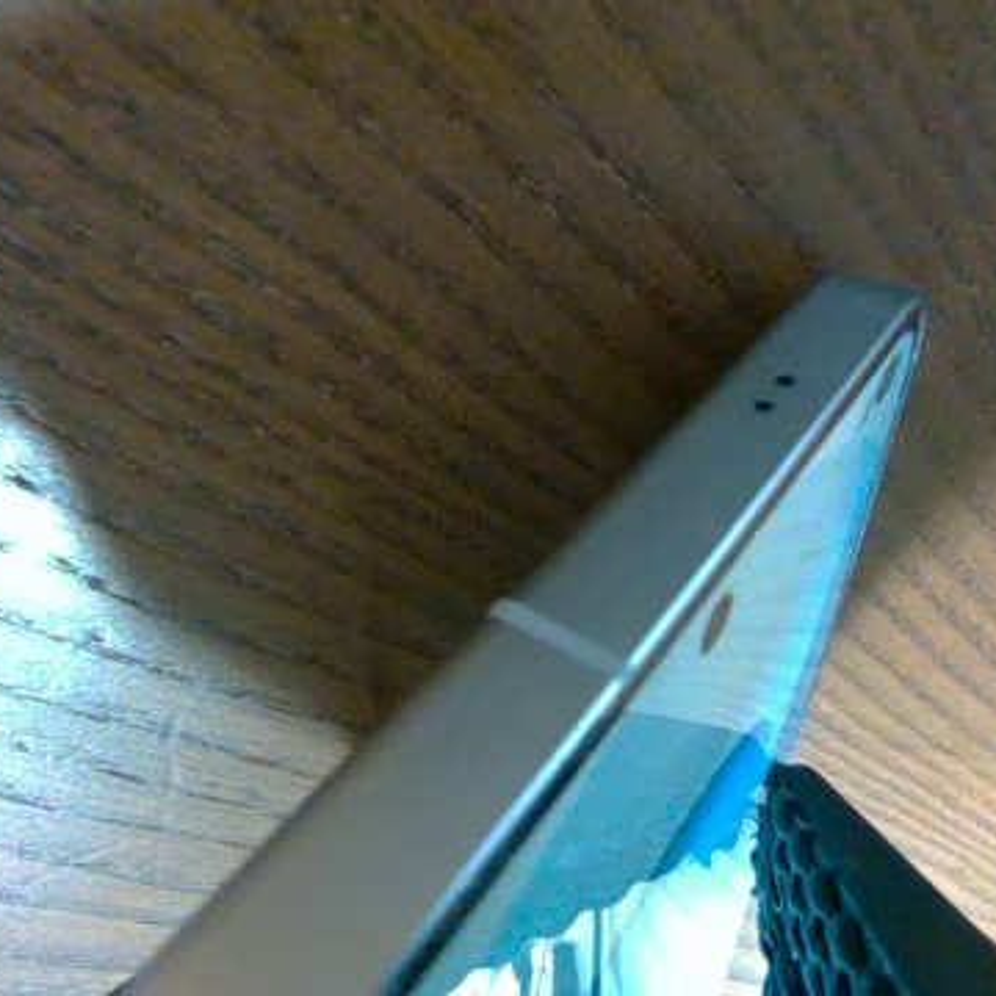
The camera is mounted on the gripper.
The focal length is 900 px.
fingertip-to-phone displacement	0.2 cm to the left, 3.9 cm up, 3.5 cm back
